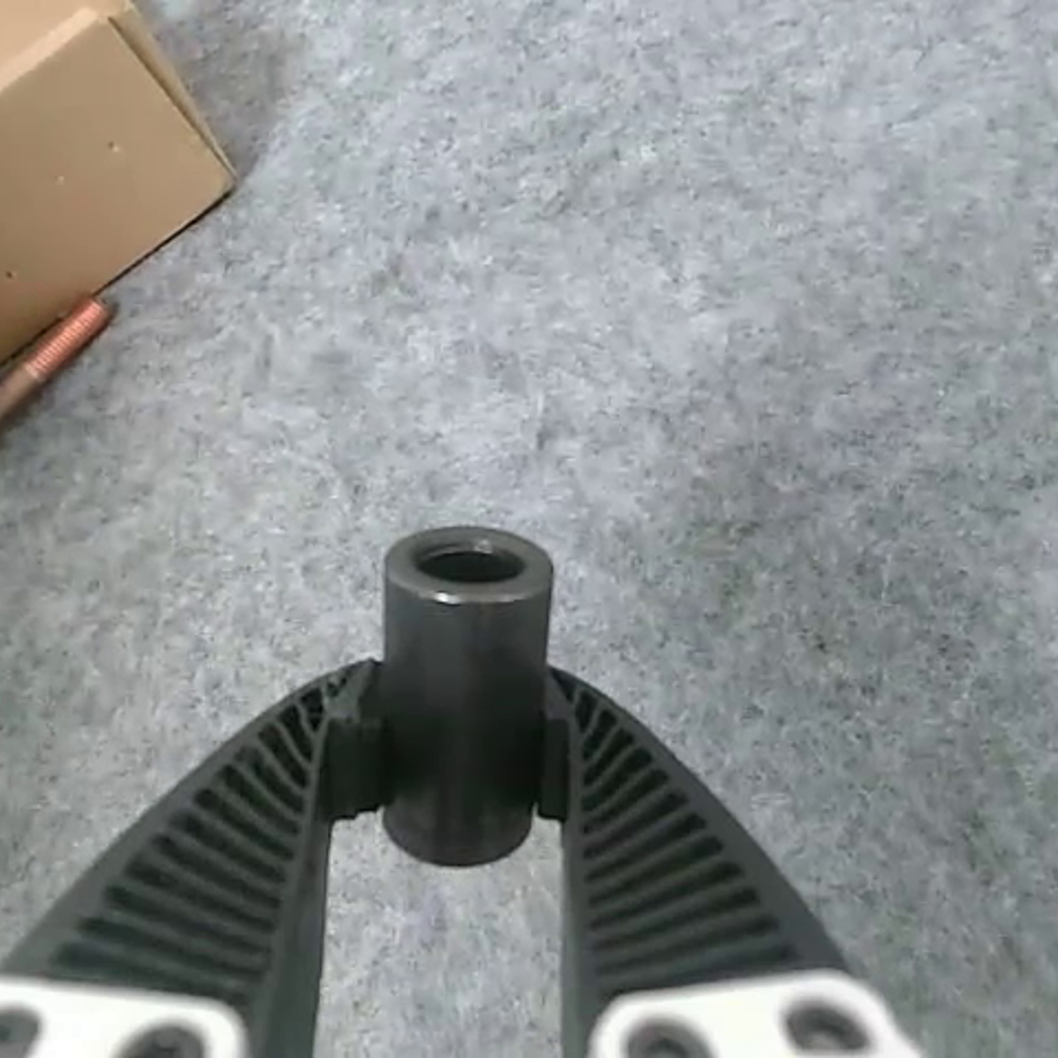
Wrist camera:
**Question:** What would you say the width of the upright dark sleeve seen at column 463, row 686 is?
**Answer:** Approx. 2.0cm.

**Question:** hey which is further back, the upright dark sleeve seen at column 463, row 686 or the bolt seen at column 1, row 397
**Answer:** The bolt.

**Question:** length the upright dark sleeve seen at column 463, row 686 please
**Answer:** Approx. 4.3cm.

